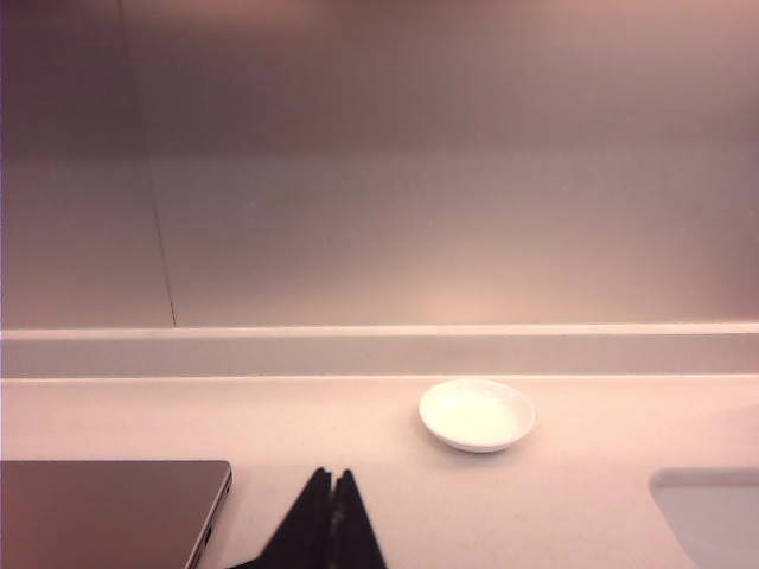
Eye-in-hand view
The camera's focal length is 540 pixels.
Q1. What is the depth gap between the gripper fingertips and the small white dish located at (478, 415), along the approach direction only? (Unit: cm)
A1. 30.3 centimetres forward.

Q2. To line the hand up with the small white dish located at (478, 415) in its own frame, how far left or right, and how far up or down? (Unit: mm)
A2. Move the gripper 88 millimetres to the right and 286 millimetres down.

